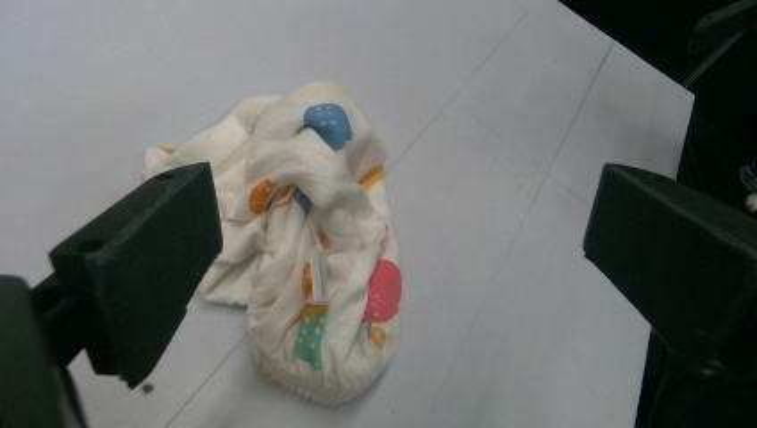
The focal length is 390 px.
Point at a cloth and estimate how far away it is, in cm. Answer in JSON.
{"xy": [306, 266], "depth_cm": 16.7}
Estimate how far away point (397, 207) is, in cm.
23.6
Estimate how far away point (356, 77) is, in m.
0.275
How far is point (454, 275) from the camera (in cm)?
22.7
